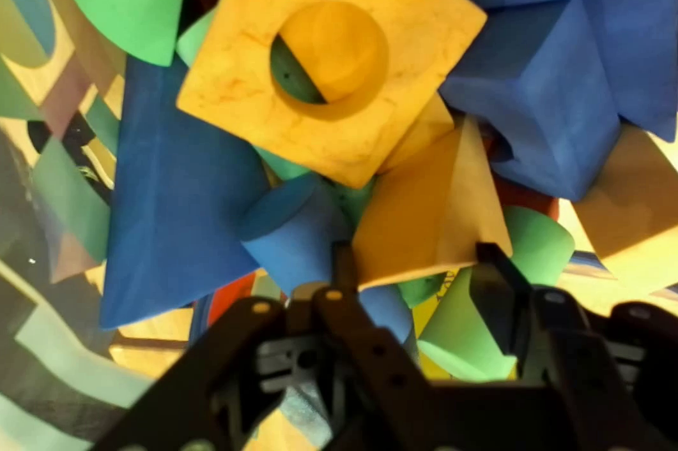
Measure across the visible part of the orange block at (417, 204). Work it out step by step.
Physical size ≈ 5.3 cm
Endpoints: (360, 220), (494, 183)
Apparent size = √((494 - 360)² + (220 - 183)²) = 139 px
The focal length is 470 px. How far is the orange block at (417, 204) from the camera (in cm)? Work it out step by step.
Distance from the camera = focal length × physical size / apparent size = 470 × 5.3 / 139 = 17.9 cm
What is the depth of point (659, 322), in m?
0.113
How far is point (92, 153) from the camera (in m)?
0.174
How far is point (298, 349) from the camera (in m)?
0.115
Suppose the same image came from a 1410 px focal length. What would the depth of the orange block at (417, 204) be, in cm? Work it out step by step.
Distance from the camera = focal length × physical size / apparent size = 1410 × 5.3 / 139 = 53.8 cm
